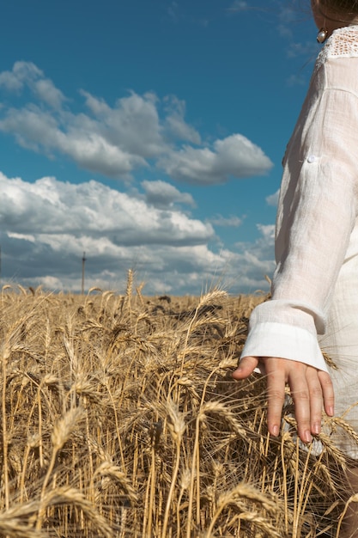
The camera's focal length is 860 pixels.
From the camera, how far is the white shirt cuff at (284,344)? That's 112.8 centimetres.
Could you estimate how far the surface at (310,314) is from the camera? Depth: 116.9 centimetres.
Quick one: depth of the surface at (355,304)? It's about 129.8 centimetres away.
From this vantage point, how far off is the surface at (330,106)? Estimated at 126.5 centimetres.
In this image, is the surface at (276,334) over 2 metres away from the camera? no
